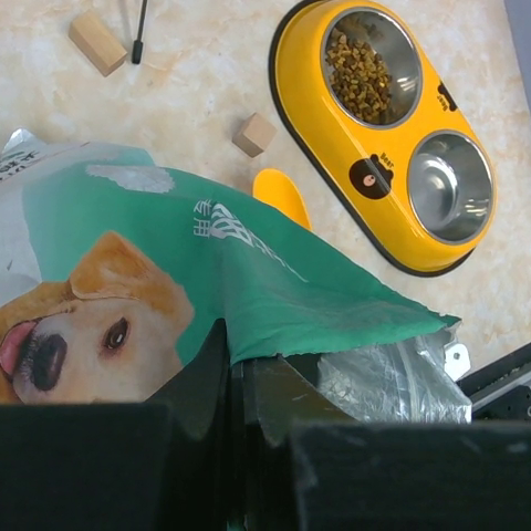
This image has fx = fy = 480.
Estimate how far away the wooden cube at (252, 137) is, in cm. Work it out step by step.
Real size ≈ 3.9 cm
Endpoints: (244, 150), (266, 120)
Size in the image = sqrt((266 - 244)^2 + (150 - 120)^2) = 37 px
Depth = focal length * real size / size in the image = 480 * 3.9 / 37 = 50.6 cm
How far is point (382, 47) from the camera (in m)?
0.57
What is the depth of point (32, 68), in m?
0.44
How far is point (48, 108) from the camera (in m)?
0.45
